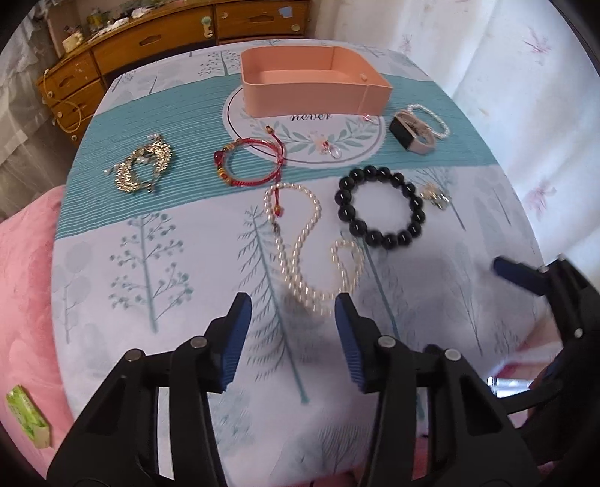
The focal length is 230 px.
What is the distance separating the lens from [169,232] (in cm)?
17.8

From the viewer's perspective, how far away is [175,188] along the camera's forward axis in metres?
0.195

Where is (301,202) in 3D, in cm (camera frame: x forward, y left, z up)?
(19.9, -0.6, 2.8)

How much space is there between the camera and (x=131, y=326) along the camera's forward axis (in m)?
0.143

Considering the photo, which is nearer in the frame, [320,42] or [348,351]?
[348,351]

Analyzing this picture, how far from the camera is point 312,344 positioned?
15.5cm

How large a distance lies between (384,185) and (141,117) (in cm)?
32.5

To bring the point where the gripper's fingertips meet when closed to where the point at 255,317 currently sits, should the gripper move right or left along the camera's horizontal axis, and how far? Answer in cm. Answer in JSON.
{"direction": "left", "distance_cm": 2.8}

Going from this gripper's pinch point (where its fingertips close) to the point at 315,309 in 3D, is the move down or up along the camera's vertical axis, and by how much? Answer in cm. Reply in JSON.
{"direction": "down", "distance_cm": 2.0}

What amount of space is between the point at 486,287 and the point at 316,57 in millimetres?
390

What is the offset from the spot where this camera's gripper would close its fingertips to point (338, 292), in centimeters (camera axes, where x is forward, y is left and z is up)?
(4.1, -3.4, -0.9)

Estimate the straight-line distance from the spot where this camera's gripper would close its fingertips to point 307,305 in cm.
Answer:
4.1

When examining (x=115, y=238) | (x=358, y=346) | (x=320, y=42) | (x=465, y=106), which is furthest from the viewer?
(x=320, y=42)

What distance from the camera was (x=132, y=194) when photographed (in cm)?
18.9

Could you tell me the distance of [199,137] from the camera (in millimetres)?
222

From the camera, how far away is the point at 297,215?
0.638 ft

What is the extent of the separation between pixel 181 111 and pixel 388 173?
0.856ft

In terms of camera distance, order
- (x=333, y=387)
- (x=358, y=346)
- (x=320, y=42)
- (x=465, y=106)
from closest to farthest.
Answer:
(x=358, y=346) → (x=333, y=387) → (x=465, y=106) → (x=320, y=42)

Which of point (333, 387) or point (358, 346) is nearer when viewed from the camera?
point (358, 346)

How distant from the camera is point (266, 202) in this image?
195 mm

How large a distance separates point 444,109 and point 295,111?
29.3cm

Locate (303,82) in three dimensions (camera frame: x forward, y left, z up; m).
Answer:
(0.206, -0.010, 0.162)

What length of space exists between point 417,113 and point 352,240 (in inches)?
10.23

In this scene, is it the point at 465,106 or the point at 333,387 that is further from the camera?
the point at 465,106

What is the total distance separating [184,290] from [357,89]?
0.891 ft

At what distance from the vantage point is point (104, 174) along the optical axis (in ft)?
0.640

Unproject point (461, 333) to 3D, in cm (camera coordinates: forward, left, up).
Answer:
(16.2, -15.9, -9.4)
